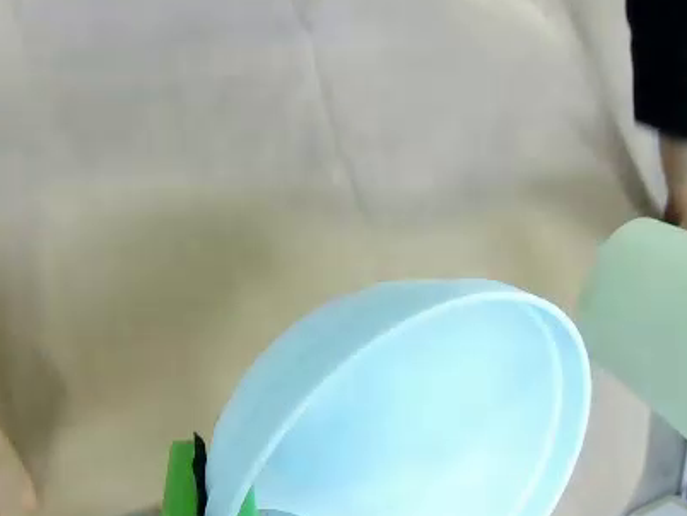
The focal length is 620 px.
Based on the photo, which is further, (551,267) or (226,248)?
(551,267)

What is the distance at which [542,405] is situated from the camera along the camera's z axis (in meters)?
0.177

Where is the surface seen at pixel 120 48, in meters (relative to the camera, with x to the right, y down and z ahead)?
(-0.124, -0.123, 0.327)

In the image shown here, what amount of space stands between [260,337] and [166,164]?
0.389ft

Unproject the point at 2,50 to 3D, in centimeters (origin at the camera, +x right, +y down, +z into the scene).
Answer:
(-18.9, -12.3, 30.3)

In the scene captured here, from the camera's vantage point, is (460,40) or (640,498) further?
(640,498)

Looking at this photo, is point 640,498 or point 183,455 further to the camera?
point 640,498

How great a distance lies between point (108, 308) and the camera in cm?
33.3

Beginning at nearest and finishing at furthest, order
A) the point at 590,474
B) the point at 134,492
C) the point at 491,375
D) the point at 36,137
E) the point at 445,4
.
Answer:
the point at 491,375, the point at 36,137, the point at 134,492, the point at 445,4, the point at 590,474

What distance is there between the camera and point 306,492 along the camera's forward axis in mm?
167

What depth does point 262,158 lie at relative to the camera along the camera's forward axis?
359 mm

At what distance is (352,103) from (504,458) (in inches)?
9.84

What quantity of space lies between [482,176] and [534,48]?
0.111 meters

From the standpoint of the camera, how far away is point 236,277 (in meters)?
0.363

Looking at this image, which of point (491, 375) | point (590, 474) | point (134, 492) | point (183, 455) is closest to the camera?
point (183, 455)

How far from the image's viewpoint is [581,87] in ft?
1.490

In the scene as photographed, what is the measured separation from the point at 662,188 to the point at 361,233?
11.68 inches

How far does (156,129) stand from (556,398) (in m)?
0.254

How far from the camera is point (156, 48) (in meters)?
0.333

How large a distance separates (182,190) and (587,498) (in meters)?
0.450

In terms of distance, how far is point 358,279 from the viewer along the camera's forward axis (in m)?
0.393

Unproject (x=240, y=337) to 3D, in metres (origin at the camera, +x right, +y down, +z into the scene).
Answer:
(-0.062, 0.048, 0.368)

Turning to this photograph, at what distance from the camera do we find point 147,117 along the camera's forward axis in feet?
1.069
